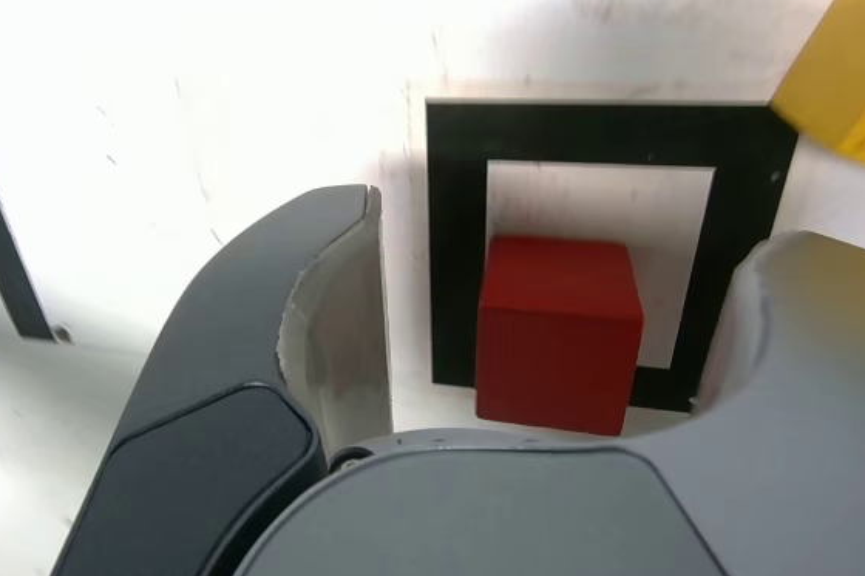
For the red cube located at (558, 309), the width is 39 mm.
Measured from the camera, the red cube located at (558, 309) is 151 mm away.
